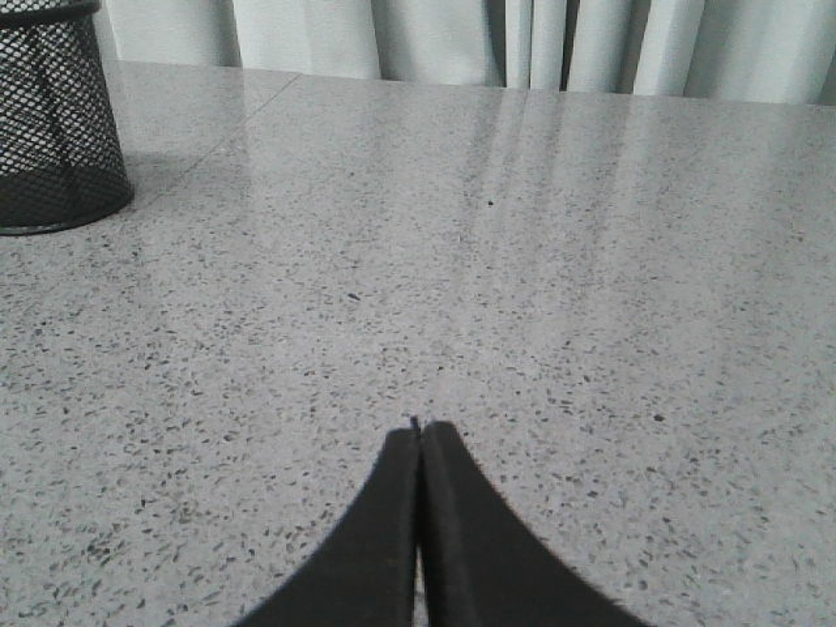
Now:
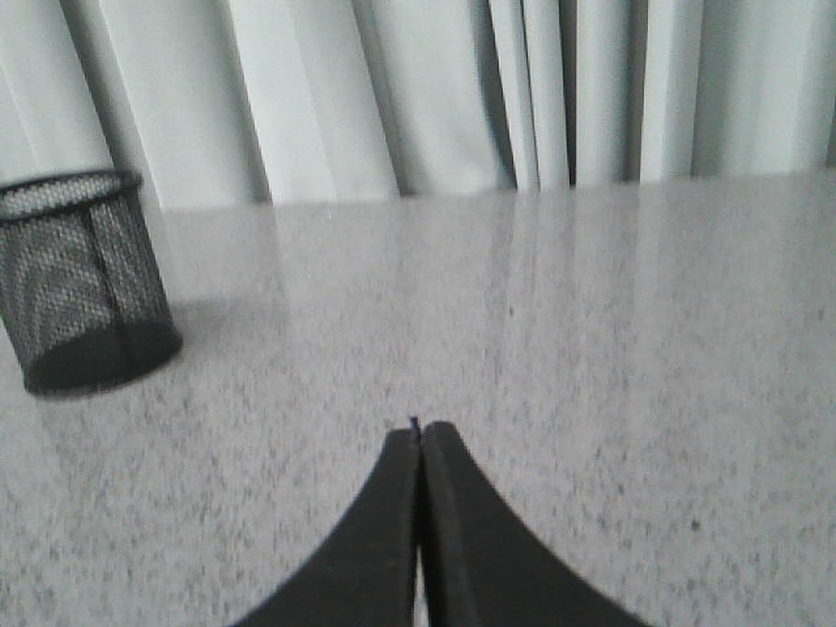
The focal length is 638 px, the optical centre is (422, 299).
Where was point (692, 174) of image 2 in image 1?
[686, 96]
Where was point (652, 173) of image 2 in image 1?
[646, 88]
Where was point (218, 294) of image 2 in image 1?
[177, 150]
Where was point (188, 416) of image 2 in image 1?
[138, 266]
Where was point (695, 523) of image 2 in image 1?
[658, 415]
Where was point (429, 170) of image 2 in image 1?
[415, 54]
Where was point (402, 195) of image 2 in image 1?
[384, 78]
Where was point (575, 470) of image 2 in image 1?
[543, 357]
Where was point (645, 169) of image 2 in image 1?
[640, 83]
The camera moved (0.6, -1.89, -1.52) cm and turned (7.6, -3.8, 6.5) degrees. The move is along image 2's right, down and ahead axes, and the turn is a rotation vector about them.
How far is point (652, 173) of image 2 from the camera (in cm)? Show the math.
Match in image 1: (646, 88)
Lens distortion: small
Without the rotation = (646, 88) rotated by (-7.6, 3.8, -6.5) degrees = (665, 149)
Shift in y = 149 - 173 = -24 px
Pixels from centre = 149 - 299 = -150 px
Depth = (focal length * move down - pixels from centre * move ahead) / shift = (638 * (-1.89) - (-150) * (-1.52)) / (-24) = (-1205.82 - 228) / (-24) = -1433.82 / (-24) = 59.7 cm
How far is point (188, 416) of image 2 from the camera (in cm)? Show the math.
Match in image 1: (138, 266)
Lens distortion: small
Without the rotation = (138, 266) rotated by (-7.6, 3.8, -6.5) degrees = (189, 380)
Shift in y = 380 - 416 = -36 px
Pixels from centre = 380 - 299 = 81 px
Depth = (focal length * move down - pixels from centre * move ahead) / shift = (638 * (-1.89) - 81 * (-1.52)) / (-36) = (-1205.82 - (-123.12)) / (-36) = -1082.7 / (-36) = 30.1 cm
